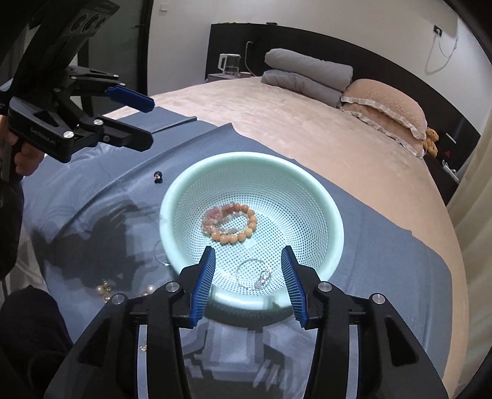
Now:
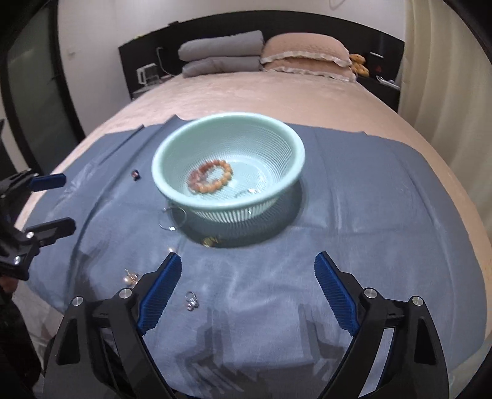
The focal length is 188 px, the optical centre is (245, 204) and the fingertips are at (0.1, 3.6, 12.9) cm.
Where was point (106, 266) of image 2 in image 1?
[88, 264]
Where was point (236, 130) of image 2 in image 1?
[281, 182]
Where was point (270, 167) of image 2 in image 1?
[298, 242]
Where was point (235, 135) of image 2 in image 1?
[278, 186]
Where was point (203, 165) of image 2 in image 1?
[228, 207]
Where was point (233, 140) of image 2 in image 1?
[274, 191]
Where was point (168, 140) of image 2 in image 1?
[205, 161]
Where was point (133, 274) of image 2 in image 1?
[108, 287]
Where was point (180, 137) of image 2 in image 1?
[217, 165]
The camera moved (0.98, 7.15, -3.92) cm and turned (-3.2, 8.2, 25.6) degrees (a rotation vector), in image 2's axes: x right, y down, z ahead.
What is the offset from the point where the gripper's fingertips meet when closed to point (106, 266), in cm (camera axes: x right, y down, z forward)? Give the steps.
In image 1: (88, 264)
Lens distortion: too large to triangulate
Depth by eye ≈ 20.1 cm
Right of the camera ≈ -19.7 cm
Down from the camera ≈ 8.8 cm
Offset = (right, down, depth) − fingertips = (-19.7, 8.8, 20.1) − (0.1, 3.6, 12.9) = (-19.8, 5.2, 7.2) cm
If I closed now, would that point be between the fingertips? no
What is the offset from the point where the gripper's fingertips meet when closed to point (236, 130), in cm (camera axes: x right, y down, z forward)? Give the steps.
In image 1: (281, 182)
Lens distortion: too large to triangulate
Depth by eye ≈ 30.3 cm
Right of the camera ≈ -1.6 cm
Down from the camera ≈ -12.5 cm
Offset = (right, down, depth) − fingertips = (-1.6, -12.5, 30.3) − (0.1, 3.6, 12.9) = (-1.7, -16.1, 17.4) cm
If I closed now, would that point be between the fingertips? no
